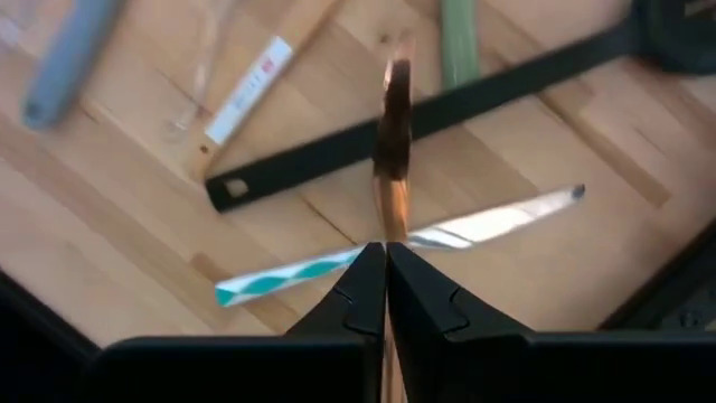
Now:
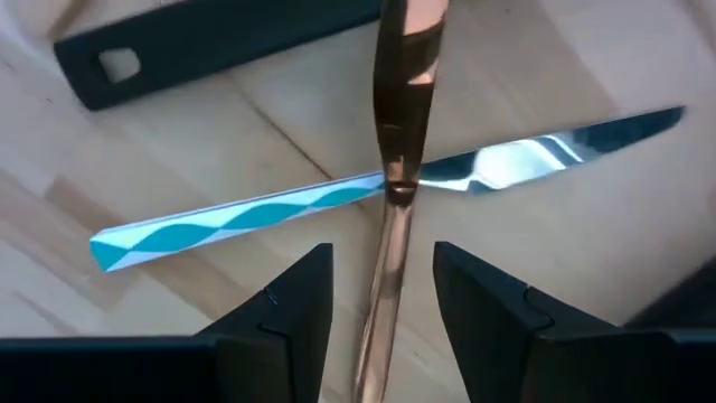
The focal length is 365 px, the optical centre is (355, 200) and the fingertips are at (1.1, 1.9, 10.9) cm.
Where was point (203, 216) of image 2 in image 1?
[279, 271]
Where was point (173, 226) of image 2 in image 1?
[262, 278]
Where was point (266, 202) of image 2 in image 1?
[316, 260]
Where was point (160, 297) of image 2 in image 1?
[251, 324]
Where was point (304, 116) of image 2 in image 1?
[337, 208]
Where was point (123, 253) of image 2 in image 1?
[233, 295]
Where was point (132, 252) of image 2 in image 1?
[238, 294]
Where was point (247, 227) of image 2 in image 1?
[306, 277]
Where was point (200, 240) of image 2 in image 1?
[278, 286]
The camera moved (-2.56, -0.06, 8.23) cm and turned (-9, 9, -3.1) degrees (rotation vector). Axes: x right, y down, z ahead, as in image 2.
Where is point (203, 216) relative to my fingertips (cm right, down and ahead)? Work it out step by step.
In image 1: (279, 271)
Lens distortion: small, but the shift is too small to rely on once the turn is undone
Depth ≈ 13.1 cm
Right of the camera = (x - centre x) · depth / focal length = (203 - 355) · 13.1 / 365 = -5.5 cm
Down from the camera = (y - centre y) · depth / focal length = (216 - 200) · 13.1 / 365 = 0.6 cm
From the fingertips = (right, down, depth) - fingertips = (-5.5, 0.6, 13.1) - (1.1, 1.9, 10.9) = (-6.6, -1.3, 2.2) cm
Is that point where the fingertips would close? no
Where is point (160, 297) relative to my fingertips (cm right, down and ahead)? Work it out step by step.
In image 1: (251, 324)
Lens distortion: small
Without the rotation = (251, 324) rotated by (9, -9, 3.1) degrees = (186, 261)
Disparity in y = 261 - 297 = -36 px
Pixels from centre = 261 - 200 = 61 px
Depth = (focal length · move down - pixels from centre · move ahead) / disparity = (365 · (-0.06) - 61 · 8.23) / (-36) = (-21.9 - 502.03) / (-36) = -523.93 / (-36) = 14.6 cm
Right of the camera = (x - centre x) · depth / focal length = (160 - 355) · 14.6 / 365 = -7.8 cm
Down from the camera = (y - centre y) · depth / focal length = (297 - 200) · 14.6 / 365 = 3.9 cm
From the fingertips = (right, down, depth) - fingertips = (-7.8, 3.9, 14.6) - (1.1, 1.9, 10.9) = (-8.9, 2.0, 3.7) cm
Is that point where the fingertips would close? no
